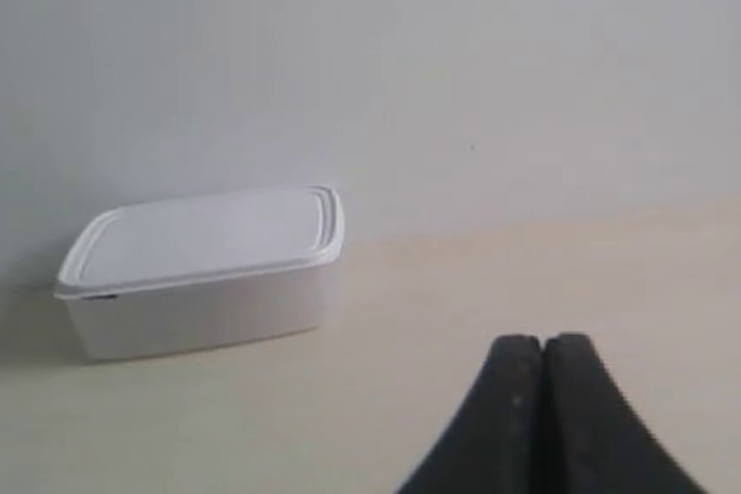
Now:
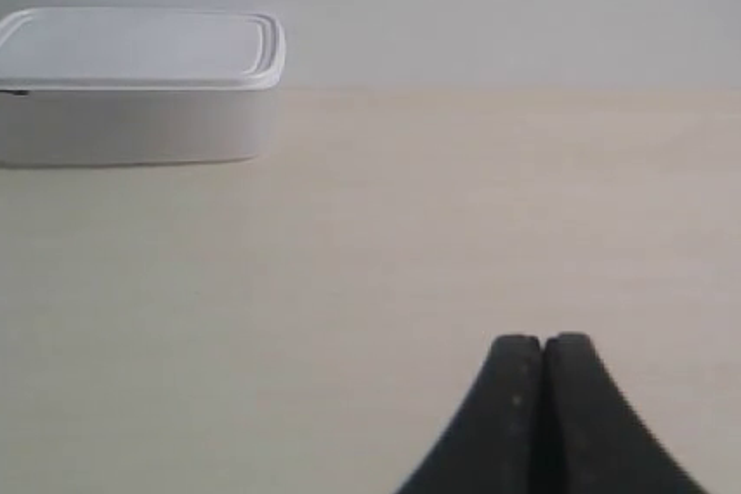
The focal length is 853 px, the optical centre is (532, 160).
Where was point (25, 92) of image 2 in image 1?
[114, 296]
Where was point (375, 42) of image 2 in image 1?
[424, 195]
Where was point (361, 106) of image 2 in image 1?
[417, 257]
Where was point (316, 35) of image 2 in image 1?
[369, 196]
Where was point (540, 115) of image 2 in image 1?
[587, 244]
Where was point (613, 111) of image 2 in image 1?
[657, 231]
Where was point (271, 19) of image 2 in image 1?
[328, 190]
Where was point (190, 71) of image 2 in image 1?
[259, 255]
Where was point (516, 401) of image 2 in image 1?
on the gripper
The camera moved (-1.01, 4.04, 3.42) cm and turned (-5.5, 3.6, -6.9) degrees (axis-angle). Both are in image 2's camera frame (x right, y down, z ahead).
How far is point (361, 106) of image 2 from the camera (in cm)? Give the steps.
Same point in image 1: (417, 257)
Lens distortion: small
With the camera's turn undone = (417, 257) rotated by (5.5, -3.6, 6.9) degrees = (357, 158)
Disparity in y = 158 - 106 = 52 px
Pixels from centre = 158 - 160 = -2 px
Depth = (focal length · move down - pixels from centre · move ahead) / disparity = (853 · 4.04 - (-2) · 3.42) / 52 = (3446.12 - (-6.84)) / 52 = 3452.96 / 52 = 66.4 cm
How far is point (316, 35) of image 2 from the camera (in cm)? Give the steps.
Same point in image 1: (369, 196)
Lens distortion: small
With the camera's turn undone = (369, 196) rotated by (5.5, -3.6, 6.9) degrees = (314, 91)
Disparity in y = 91 - 35 = 56 px
Pixels from centre = 91 - 160 = -69 px
Depth = (focal length · move down - pixels from centre · move ahead) / disparity = (853 · 4.04 - (-69) · 3.42) / 56 = (3446.12 - (-235.98)) / 56 = 3682.1 / 56 = 65.8 cm
